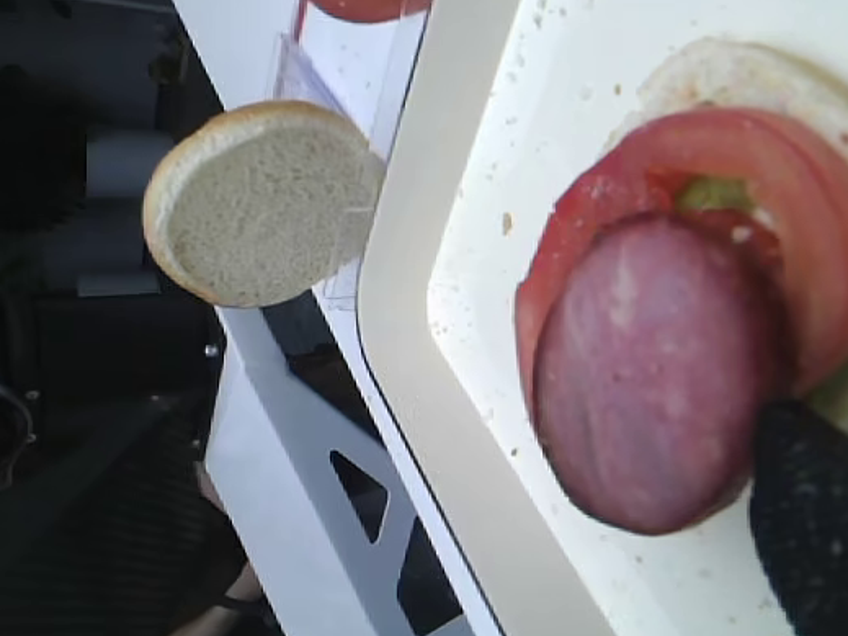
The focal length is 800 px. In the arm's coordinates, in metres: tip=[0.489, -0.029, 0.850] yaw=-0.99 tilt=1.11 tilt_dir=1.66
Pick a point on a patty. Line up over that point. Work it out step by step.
Patty: pixel (652, 373)
Spot straight below the gripper: (632, 441)
Gap right in the image: about 0.005 m
Gap up in the image: about 0.012 m
Image right, in the arm's axes = (cos(yaw), sin(yaw)) = (cos(-0.99), sin(-0.99)) = (0.549, -0.836)
Image up, in the arm's axes = (-sin(yaw), cos(yaw)) = (0.836, 0.549)
Move = gap right * image right + gap up * image up = 0.005 * (0.549, -0.836) + 0.012 * (0.836, 0.549) = (0.013, 0.002) m
New position = tip + move = (0.489, -0.029) + (0.013, 0.002) = (0.502, -0.027) m
Length of the move = sqrt(0.013^2 + 0.002^2) = 0.013 m
Lined up before the move (within 0.02 m)? 0.013 < 0.02, so yes
